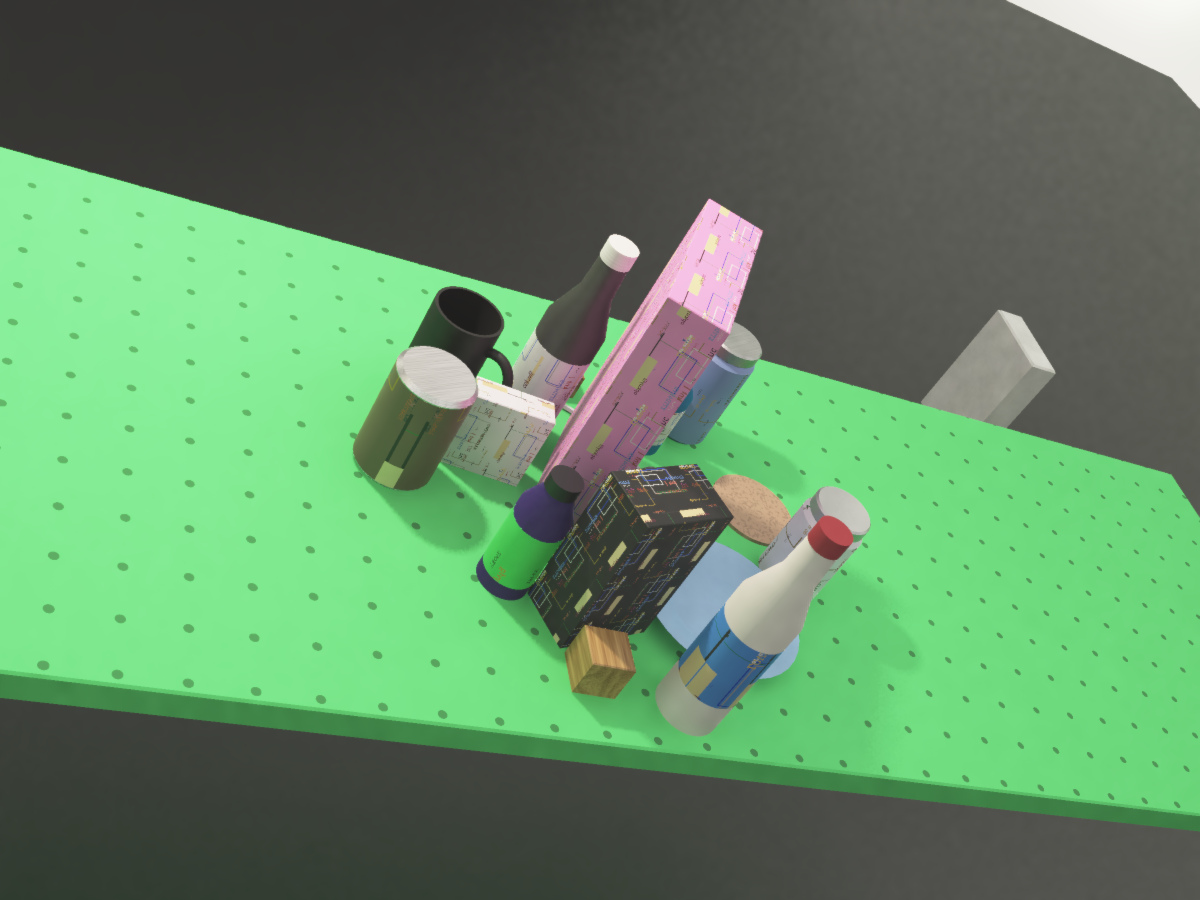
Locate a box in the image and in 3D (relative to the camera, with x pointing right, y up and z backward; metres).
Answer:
[629, 551], at (0.023, -0.079, -1.095)

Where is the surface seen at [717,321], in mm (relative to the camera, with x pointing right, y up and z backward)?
(91, 100, -1089)

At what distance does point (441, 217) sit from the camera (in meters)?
2.733

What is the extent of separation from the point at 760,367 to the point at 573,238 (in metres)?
1.331

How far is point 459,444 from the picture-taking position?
1250 mm

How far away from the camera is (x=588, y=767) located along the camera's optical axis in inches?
75.35

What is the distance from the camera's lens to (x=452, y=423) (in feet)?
3.824

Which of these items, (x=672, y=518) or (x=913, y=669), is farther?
(x=913, y=669)

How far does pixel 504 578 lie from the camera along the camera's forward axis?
45.74 inches

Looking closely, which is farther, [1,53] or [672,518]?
[1,53]

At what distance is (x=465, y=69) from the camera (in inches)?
127.39

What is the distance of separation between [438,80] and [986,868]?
2.010 m

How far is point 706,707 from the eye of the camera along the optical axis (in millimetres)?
1145

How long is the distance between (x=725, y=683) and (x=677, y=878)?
0.818 metres

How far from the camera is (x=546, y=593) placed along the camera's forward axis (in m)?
1.175

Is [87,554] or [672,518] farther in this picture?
[672,518]

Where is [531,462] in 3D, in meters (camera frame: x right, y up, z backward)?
(-0.065, -0.012, -1.325)

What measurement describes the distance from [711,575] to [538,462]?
19.6 cm
